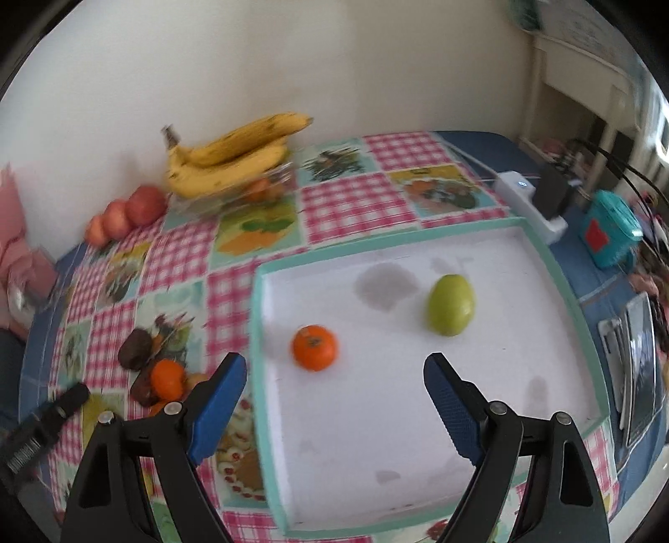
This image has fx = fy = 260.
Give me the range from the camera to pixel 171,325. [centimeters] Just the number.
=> 24.3
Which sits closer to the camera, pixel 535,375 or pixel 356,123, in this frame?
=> pixel 535,375
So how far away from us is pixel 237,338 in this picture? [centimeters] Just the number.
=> 22.6
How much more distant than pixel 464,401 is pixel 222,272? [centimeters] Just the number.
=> 19.3
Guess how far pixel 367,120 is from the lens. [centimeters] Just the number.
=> 37.8
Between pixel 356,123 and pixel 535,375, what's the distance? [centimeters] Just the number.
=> 44.4
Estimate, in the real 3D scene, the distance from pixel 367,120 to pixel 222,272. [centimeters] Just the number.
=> 35.0
